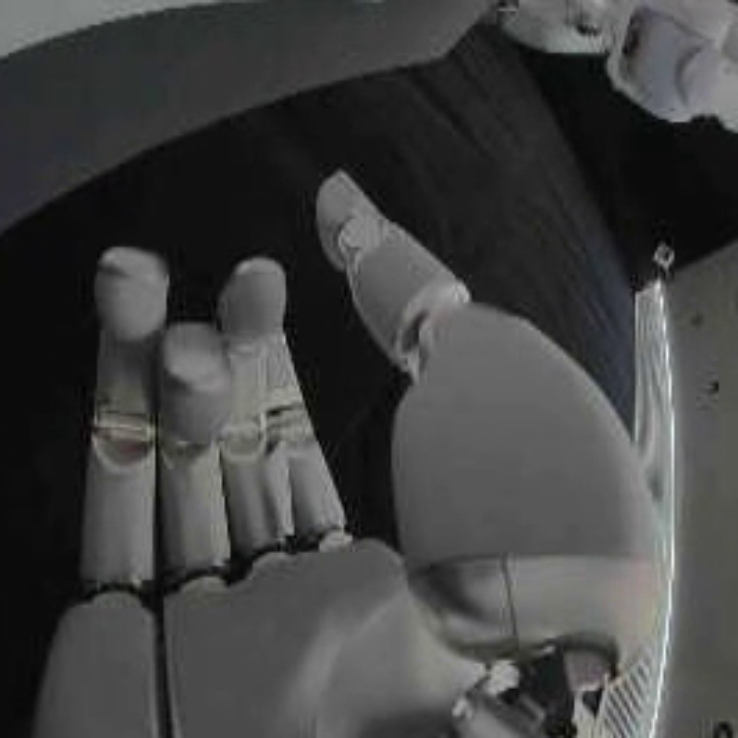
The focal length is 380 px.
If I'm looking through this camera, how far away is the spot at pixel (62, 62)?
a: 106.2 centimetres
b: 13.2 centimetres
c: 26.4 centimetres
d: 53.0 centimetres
b

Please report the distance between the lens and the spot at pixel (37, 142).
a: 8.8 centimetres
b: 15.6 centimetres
b

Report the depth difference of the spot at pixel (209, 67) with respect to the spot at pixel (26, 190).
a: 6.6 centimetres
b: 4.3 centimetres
a

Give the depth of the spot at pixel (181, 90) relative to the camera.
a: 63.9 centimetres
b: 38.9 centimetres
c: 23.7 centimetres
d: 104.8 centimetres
c

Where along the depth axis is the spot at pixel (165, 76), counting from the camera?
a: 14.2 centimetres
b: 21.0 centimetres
b

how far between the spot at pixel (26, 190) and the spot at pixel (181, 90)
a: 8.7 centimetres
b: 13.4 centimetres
b

